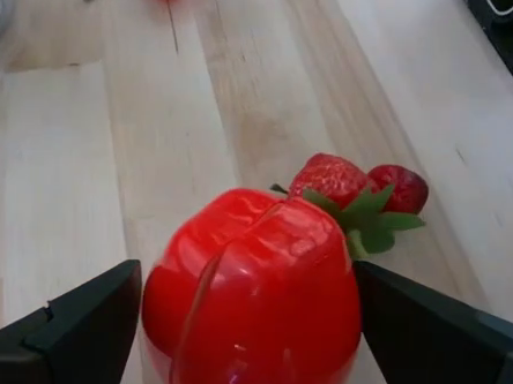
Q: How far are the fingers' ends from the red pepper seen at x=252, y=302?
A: roughly 31 mm
